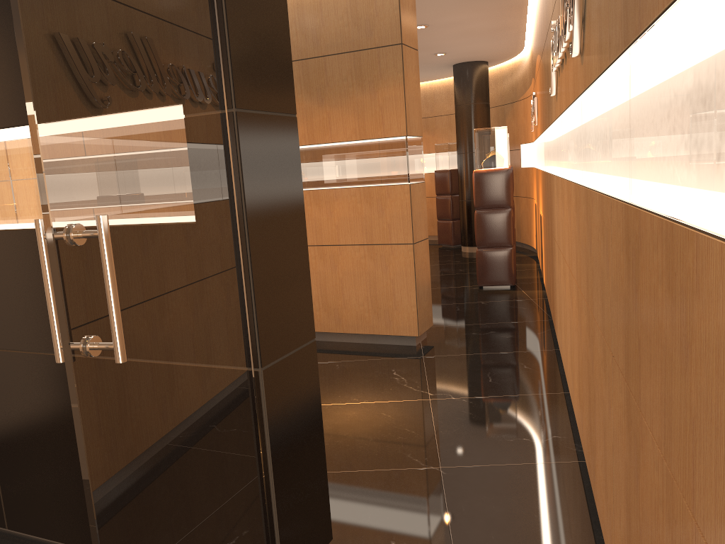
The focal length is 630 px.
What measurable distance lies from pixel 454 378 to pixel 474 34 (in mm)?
5616

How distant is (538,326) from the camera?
6.00 m

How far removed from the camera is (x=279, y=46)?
2.28 m

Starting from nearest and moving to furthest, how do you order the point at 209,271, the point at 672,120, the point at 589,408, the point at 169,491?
the point at 672,120, the point at 169,491, the point at 209,271, the point at 589,408

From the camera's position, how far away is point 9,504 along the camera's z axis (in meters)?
2.89

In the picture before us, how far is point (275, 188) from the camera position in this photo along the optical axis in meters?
2.25

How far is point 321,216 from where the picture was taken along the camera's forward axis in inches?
227

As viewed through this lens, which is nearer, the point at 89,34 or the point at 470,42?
the point at 89,34

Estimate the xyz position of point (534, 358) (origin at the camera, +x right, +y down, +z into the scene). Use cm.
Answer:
(139, 70, 508)

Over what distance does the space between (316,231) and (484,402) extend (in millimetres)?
2381

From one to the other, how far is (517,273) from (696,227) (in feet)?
26.2

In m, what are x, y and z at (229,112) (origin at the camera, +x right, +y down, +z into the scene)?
(-0.43, -0.52, 2.04)

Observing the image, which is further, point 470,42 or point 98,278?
point 470,42

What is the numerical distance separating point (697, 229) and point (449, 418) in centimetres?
310

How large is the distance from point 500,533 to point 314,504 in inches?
33.2

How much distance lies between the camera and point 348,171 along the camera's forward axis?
5.58 metres

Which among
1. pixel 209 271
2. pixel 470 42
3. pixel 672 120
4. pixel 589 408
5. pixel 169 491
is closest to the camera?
pixel 672 120

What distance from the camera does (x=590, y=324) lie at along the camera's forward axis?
8.84ft

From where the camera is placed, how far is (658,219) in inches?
52.1

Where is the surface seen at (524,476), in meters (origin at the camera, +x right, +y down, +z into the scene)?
(0.82, 1.04, 3.19)

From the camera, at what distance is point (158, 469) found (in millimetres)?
1598

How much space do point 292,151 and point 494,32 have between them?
23.1 ft

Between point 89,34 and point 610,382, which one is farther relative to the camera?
point 610,382
